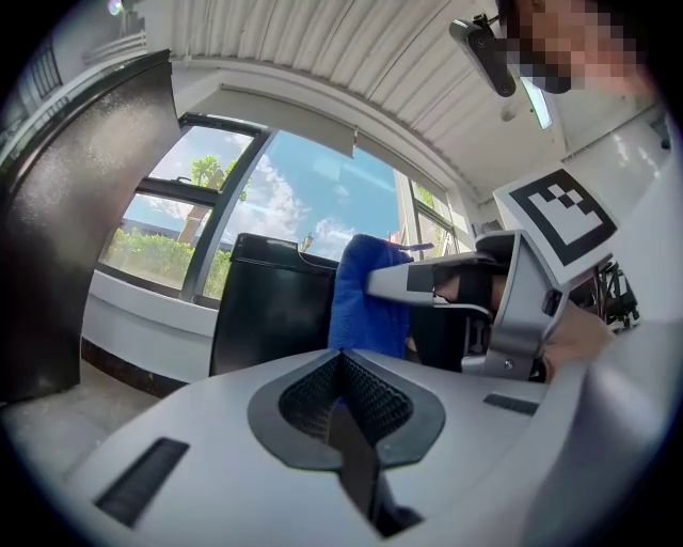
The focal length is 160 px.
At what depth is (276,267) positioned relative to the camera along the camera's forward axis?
150 mm

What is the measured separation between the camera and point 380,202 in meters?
1.786

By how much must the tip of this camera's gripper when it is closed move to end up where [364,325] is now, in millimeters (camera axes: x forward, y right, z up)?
(25, 13, 6)

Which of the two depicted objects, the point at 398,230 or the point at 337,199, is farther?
the point at 398,230

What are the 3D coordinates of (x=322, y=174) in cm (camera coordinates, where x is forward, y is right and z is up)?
(147.0, -17.0, 96.1)

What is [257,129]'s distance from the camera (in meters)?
1.098

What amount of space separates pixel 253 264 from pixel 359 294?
0.104 m

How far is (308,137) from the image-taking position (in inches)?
49.19

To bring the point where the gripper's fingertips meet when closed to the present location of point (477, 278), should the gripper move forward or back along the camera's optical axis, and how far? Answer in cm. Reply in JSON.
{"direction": "back", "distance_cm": 2.5}

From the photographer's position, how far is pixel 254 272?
141 mm

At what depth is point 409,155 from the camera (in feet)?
6.223

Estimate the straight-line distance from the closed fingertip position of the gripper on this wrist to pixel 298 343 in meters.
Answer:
0.059

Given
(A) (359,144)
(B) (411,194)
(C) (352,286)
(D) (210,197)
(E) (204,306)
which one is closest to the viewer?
(C) (352,286)

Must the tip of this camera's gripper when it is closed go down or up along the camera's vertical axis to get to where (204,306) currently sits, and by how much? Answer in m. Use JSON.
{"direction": "down", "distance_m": 0.133}

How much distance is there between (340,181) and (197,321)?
5.454 feet

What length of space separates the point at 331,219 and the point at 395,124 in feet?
5.445

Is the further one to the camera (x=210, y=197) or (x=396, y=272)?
(x=210, y=197)

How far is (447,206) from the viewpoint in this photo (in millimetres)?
2177

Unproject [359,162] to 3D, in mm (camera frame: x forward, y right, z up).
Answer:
(1823, 244, 1372)

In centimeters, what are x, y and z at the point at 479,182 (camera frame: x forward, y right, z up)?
(229.8, 269.6, 171.1)

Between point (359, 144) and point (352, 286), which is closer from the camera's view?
point (352, 286)

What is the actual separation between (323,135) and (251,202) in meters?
1.039

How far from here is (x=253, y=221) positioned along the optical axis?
103.6cm

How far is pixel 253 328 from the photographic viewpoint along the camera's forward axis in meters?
0.129

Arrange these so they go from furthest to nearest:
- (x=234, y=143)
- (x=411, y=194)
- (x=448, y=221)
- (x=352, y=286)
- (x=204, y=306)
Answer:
(x=448, y=221) > (x=411, y=194) > (x=234, y=143) > (x=204, y=306) > (x=352, y=286)

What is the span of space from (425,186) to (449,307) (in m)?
2.502

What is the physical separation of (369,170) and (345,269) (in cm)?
220.1
